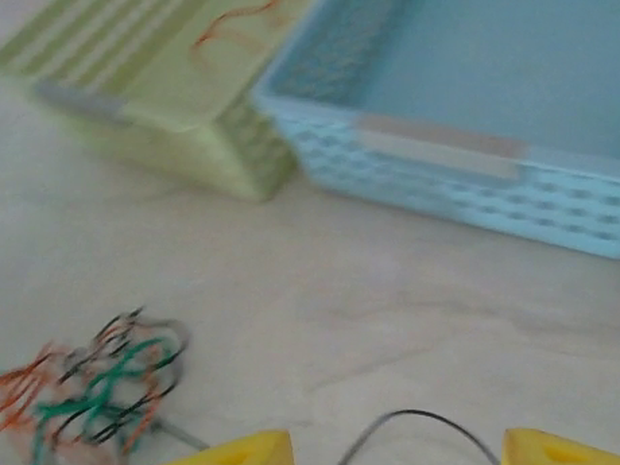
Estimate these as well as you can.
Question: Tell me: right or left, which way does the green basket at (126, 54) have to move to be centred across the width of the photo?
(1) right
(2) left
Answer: 1

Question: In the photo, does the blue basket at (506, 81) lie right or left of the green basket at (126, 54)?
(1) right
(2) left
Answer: 1

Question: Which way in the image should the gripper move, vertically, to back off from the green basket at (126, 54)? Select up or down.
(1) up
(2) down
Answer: 2

